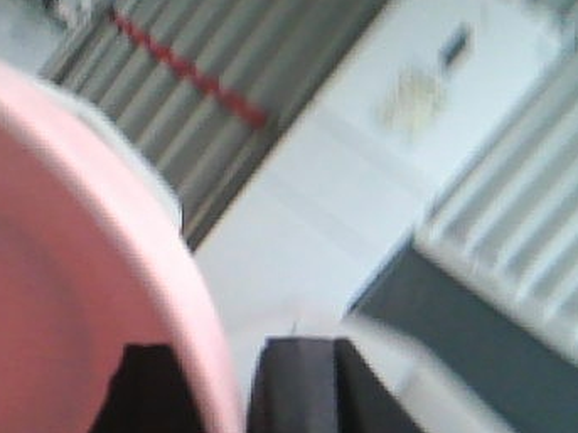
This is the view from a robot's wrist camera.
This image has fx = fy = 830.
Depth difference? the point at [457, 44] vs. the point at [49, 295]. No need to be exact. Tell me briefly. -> The point at [457, 44] is farther by 2760 millimeters.
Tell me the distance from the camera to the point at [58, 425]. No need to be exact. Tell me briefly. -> Depth: 149 millimeters.
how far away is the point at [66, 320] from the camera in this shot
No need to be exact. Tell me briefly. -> It's about 146 millimeters away.
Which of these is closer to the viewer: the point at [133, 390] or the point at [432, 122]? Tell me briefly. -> The point at [133, 390] sits closer.
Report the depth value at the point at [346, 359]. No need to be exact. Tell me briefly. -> I'd estimate 105 millimeters.
